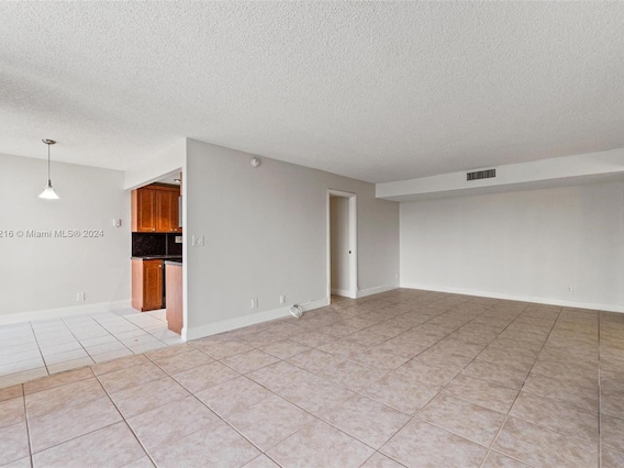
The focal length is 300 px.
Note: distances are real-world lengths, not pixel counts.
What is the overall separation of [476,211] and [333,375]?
5414mm

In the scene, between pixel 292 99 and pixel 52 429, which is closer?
pixel 52 429

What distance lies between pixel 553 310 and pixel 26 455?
6684 mm

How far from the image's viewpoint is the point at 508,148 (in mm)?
4225

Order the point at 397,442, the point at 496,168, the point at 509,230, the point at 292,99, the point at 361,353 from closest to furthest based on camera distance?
the point at 397,442 → the point at 292,99 → the point at 361,353 → the point at 496,168 → the point at 509,230

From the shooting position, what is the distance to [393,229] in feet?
24.7

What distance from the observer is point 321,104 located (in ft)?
9.37

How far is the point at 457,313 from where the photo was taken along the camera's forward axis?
4974 mm

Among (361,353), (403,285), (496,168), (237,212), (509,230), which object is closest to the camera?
(361,353)

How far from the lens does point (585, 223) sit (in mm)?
5323

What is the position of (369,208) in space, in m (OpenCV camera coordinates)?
(1.29, -0.58, 6.72)

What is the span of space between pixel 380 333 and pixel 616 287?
435cm

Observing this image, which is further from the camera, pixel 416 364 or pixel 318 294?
pixel 318 294

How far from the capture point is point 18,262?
15.0 ft

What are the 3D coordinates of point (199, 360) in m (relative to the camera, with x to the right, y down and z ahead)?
(-1.15, 1.30, 3.11)

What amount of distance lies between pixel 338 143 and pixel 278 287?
2351mm

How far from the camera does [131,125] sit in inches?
131

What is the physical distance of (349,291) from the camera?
640 cm

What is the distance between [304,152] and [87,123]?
256 centimetres

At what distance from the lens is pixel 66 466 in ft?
5.50

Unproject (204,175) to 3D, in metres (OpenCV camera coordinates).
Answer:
(-1.37, -0.75, 3.89)

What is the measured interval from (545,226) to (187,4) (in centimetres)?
665
